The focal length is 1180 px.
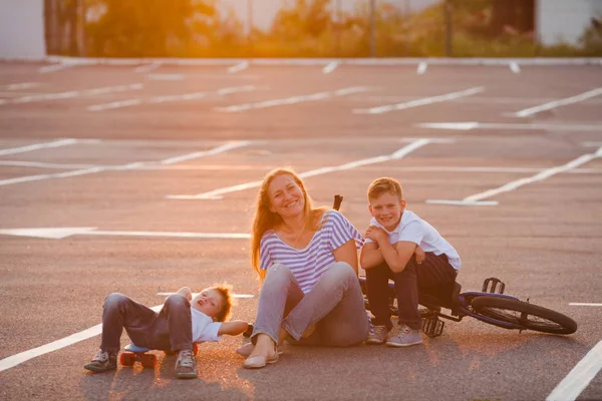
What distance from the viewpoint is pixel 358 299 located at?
7582mm

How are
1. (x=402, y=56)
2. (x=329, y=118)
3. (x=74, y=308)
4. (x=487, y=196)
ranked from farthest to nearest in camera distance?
1. (x=402, y=56)
2. (x=329, y=118)
3. (x=487, y=196)
4. (x=74, y=308)

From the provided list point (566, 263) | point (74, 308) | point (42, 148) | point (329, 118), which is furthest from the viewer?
point (329, 118)

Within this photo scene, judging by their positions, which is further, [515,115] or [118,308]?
[515,115]

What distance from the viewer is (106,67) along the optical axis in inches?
1455

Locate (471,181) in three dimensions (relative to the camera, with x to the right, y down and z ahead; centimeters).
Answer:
(248, -27, 1720)

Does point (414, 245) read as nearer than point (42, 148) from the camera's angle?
Yes

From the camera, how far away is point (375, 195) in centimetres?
777

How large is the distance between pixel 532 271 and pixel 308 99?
1937cm

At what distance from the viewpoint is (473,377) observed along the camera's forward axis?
6.99 m

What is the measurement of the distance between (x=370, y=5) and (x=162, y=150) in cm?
2055

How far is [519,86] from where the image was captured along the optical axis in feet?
104

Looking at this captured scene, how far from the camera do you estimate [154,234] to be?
12633mm

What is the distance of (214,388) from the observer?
6789 millimetres

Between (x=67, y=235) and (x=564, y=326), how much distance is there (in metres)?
6.36

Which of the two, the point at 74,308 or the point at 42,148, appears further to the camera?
the point at 42,148

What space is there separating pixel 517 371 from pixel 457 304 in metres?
0.95

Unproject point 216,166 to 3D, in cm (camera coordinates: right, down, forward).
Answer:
(-137, -54, 1906)

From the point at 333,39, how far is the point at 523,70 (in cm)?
811

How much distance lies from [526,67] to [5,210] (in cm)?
2460

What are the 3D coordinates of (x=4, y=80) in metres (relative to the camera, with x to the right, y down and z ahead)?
(-8.34, -3.37, 33.12)

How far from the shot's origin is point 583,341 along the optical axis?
7.88m

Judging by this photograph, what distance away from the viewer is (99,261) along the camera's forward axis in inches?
434
